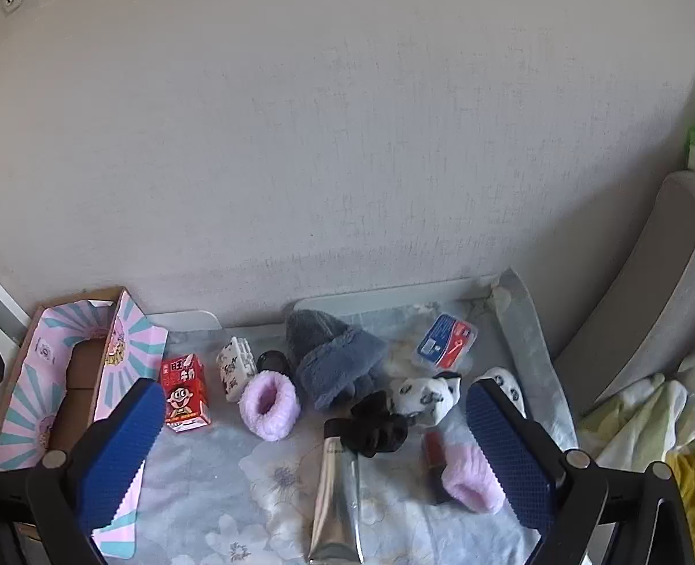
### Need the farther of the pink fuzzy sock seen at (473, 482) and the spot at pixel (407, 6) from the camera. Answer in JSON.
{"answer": "pink fuzzy sock seen at (473, 482)"}

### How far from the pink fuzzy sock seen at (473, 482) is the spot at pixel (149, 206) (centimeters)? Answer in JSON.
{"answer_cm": 38.6}

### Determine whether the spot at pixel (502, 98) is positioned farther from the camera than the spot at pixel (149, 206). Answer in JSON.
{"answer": false}

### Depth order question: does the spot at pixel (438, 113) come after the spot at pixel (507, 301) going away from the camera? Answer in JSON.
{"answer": false}

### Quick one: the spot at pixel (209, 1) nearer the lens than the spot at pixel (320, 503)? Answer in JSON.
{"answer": true}

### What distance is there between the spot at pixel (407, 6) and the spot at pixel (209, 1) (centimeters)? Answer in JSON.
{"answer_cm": 14.7}

